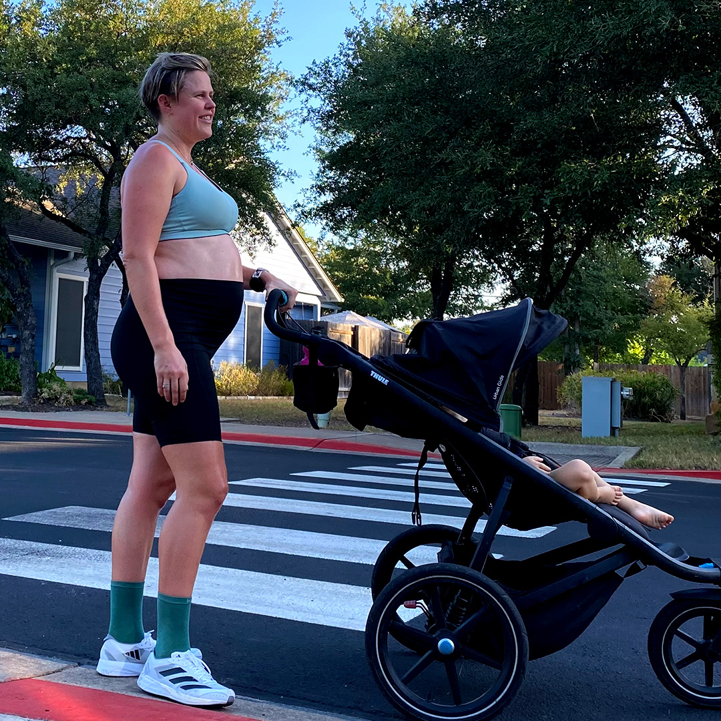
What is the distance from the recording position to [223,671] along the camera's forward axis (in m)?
3.61

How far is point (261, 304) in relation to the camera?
28953 millimetres

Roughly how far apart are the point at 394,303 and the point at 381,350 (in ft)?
43.9

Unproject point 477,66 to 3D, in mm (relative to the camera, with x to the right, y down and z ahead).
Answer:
(1957, -4911, 14742)

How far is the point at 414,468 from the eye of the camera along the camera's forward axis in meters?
10.7

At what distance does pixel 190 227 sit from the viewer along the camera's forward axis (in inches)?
126

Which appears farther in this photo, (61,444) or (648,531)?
(61,444)

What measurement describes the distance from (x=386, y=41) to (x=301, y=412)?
832 cm

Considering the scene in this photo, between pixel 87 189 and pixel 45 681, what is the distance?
2126 cm

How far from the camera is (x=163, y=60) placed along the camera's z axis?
322 cm

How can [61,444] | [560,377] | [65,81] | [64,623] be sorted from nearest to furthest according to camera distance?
[64,623] → [61,444] → [65,81] → [560,377]

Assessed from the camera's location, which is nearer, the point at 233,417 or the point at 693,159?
the point at 693,159

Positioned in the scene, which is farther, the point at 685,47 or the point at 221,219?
the point at 685,47

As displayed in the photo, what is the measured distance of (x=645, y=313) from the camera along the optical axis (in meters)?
37.5

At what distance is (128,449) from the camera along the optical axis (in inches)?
463

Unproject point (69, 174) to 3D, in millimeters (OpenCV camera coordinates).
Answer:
(-6772, -4321, 20516)

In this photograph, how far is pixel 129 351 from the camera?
3148 mm

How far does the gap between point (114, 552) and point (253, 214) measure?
55.9ft

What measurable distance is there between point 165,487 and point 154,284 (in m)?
0.79

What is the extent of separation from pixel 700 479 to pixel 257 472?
215 inches

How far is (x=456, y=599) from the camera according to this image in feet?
10.1

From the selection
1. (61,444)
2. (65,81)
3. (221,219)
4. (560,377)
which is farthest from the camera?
(560,377)

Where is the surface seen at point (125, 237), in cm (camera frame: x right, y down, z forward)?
(-83, -43, 310)
